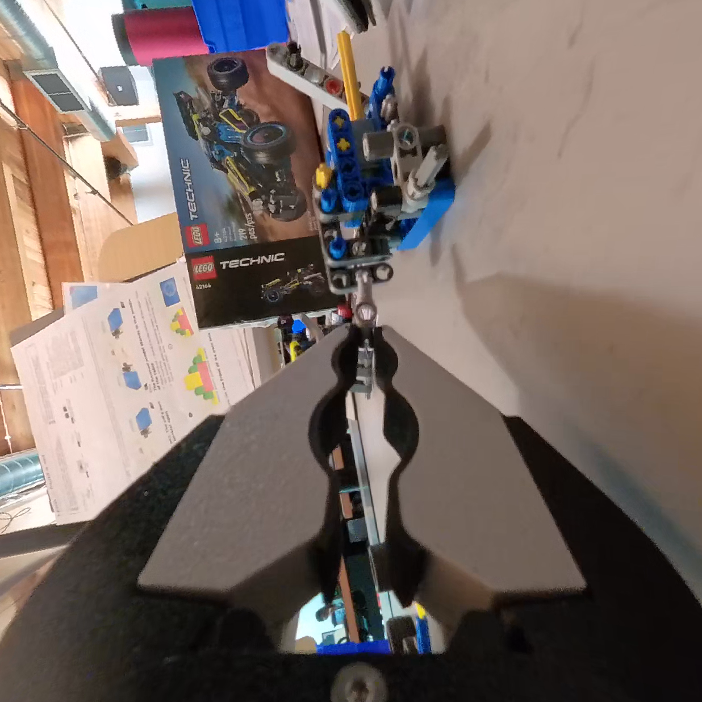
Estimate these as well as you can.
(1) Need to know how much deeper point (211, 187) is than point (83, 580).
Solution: ~37.2 cm
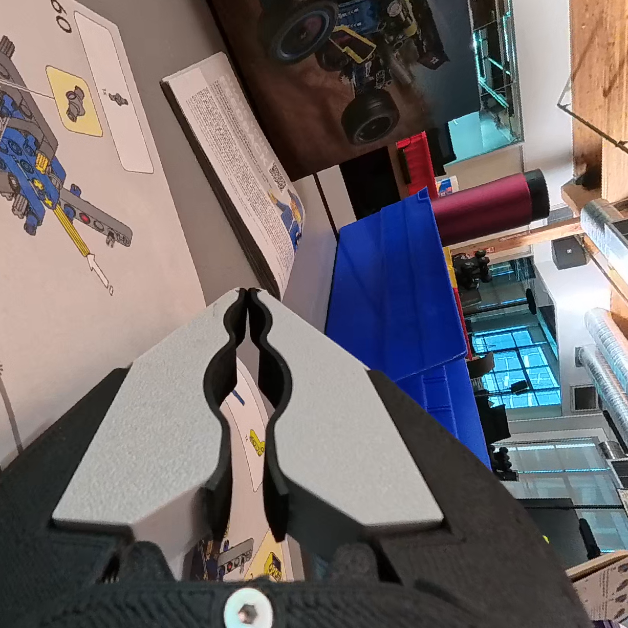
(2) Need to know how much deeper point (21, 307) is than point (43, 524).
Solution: ~3.8 cm
